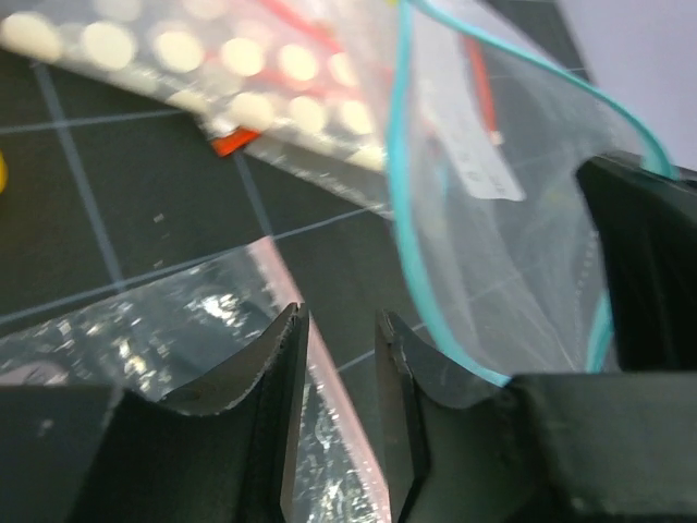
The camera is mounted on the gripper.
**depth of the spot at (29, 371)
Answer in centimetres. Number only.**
22.7

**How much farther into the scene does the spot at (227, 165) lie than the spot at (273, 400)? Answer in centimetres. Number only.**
22.2

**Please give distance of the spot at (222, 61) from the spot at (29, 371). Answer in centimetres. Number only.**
22.5

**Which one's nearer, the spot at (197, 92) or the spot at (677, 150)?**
spot at (197, 92)

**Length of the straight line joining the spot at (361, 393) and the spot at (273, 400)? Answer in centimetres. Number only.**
24.0

